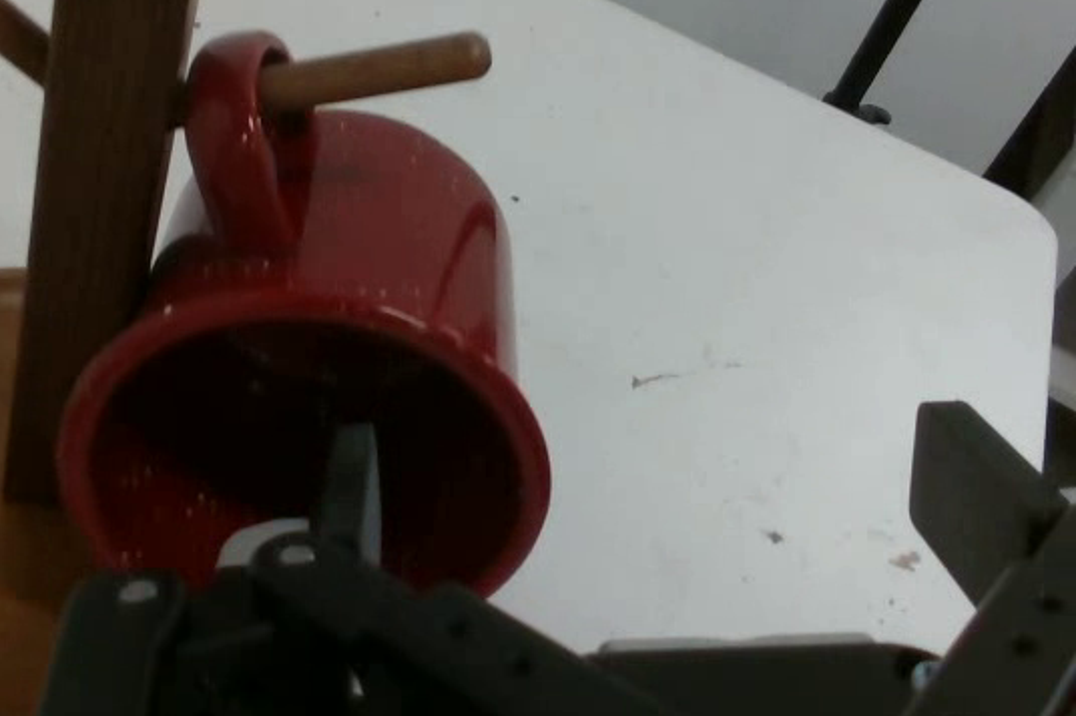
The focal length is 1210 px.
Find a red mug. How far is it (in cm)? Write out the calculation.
Position in the image: (328, 289)
Opposite edges: (149, 286), (539, 429)
Size in pixels = √((539 - 149)² + (429 - 286)²) = 415 px
True size ≈ 8.2 cm
Depth = focal length × true size / size in pixels = 1210 × 8.2 / 415 = 23.9 cm
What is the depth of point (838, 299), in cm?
49.4
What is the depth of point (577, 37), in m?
0.591
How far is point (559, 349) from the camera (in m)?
0.422
